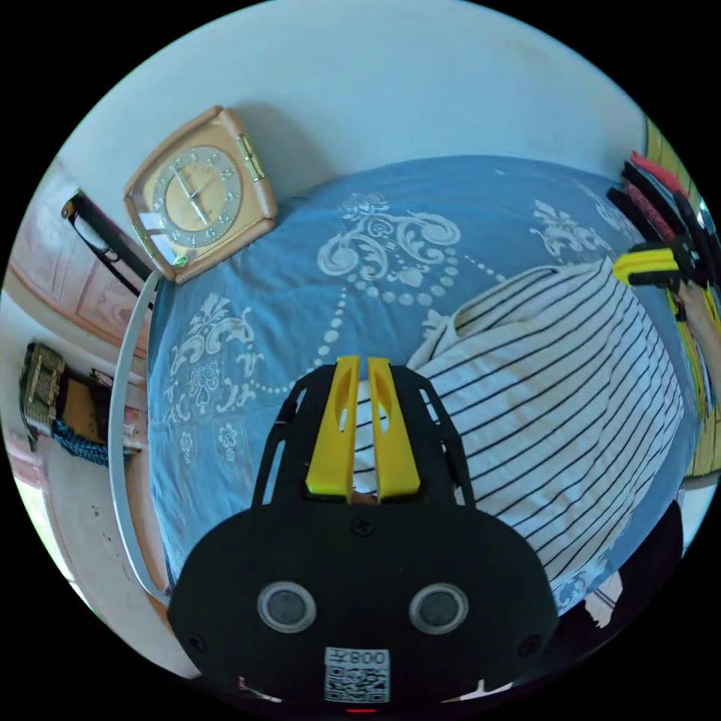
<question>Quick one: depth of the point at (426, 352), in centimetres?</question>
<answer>30.4 cm</answer>
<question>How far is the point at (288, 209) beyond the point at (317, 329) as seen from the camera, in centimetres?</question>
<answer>15.4 cm</answer>
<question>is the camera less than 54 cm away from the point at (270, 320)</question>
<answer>yes</answer>
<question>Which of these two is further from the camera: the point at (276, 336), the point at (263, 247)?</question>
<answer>the point at (263, 247)</answer>
